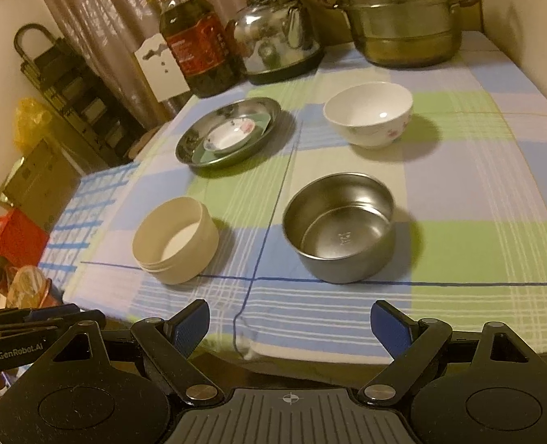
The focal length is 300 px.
The camera sees the surface at (255,358) at a depth of 29 cm.
The camera is separated from the surface at (67,39) by 169 cm.
Relative to the camera, the surface at (168,63) sits at a depth of 148 cm.
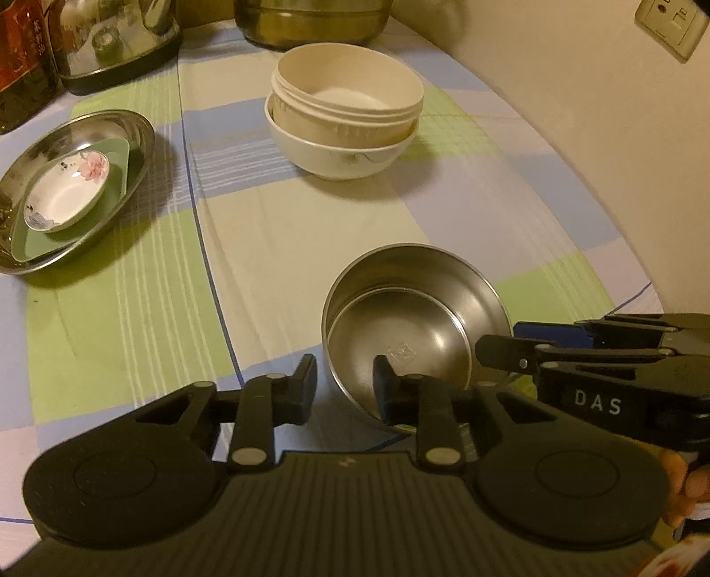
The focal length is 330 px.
The camera sees the surface at (101,84) at a depth of 32 cm.
The camera is separated from the surface at (147,247) by 23 cm.
Relative to the camera, the surface at (316,436) sits at a depth of 18 cm.
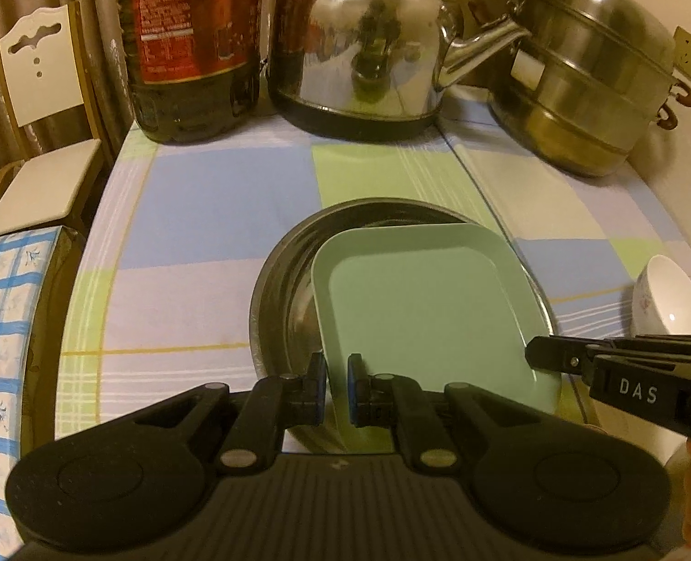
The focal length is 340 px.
The camera sees the surface at (270,220) at a depth of 28 cm.
The camera is separated from the surface at (357,159) by 34 cm.
Relative to the camera, the surface at (447,159) sits at a depth of 37 cm.
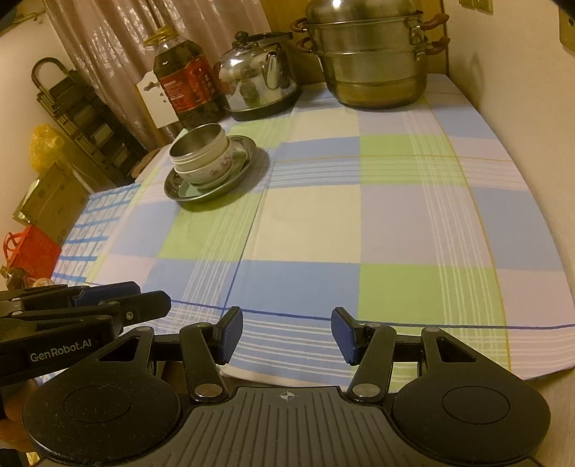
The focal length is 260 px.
The camera sees the surface at (220,79) at a depth of 61 cm.
The camera is separated from the surface at (369,49) by 40 cm.
Relative to the camera, the surface at (322,445) sits at a depth of 4 cm.
